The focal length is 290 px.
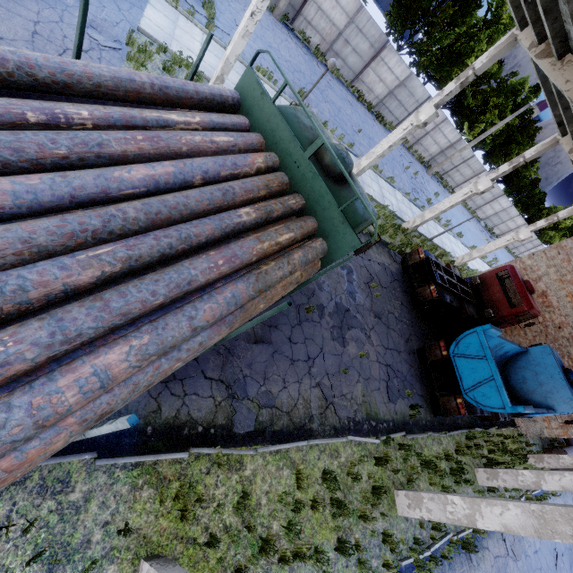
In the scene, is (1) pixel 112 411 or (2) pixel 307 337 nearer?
(1) pixel 112 411

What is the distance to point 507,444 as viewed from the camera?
1446 cm

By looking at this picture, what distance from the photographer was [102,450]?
4641mm

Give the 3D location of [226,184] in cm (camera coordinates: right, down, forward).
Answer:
(-74, -126, 354)

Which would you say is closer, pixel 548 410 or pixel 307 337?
pixel 307 337

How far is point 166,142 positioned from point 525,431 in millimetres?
22783

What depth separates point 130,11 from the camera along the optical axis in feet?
30.7

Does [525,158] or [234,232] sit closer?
[234,232]

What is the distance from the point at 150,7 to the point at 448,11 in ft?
64.0

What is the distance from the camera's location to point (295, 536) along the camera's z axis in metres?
5.95

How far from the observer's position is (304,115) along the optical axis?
573cm

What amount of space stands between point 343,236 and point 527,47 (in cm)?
1014

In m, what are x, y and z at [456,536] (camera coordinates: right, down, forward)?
(5.48, 8.08, 9.25)

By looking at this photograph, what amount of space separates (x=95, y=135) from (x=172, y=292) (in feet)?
5.38

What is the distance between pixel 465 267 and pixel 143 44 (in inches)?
989

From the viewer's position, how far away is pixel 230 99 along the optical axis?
174 inches

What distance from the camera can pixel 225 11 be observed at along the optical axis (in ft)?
45.3

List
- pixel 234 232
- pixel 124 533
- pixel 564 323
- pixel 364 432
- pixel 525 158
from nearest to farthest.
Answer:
1. pixel 234 232
2. pixel 124 533
3. pixel 364 432
4. pixel 525 158
5. pixel 564 323

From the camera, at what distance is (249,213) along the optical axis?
3633mm

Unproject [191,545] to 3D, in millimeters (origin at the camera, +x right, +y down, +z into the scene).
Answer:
(-1607, 4368, 4828)

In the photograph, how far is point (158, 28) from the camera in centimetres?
996

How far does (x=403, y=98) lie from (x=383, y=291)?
783 inches

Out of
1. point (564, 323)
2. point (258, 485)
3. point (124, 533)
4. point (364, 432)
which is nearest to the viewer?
point (124, 533)
